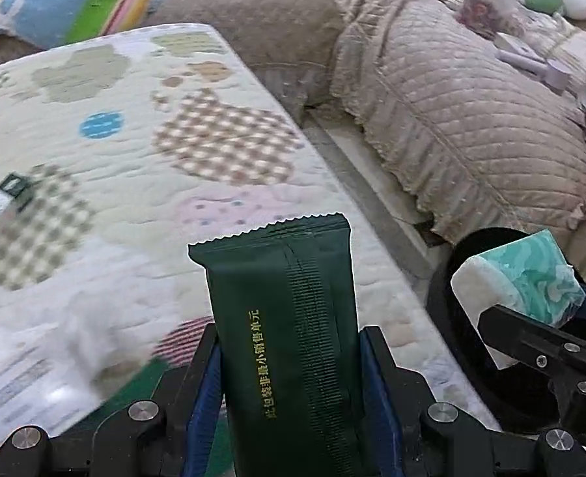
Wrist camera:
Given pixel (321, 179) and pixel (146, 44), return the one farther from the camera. pixel (146, 44)
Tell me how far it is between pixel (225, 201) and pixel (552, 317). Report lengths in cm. 23.1 cm
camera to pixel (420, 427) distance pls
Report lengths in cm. 7.5 cm
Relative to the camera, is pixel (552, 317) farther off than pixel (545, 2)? no
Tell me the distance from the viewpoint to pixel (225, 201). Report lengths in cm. 29.7 cm
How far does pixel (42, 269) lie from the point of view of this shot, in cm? 23.4 cm
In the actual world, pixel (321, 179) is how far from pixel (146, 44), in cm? 29.5 cm
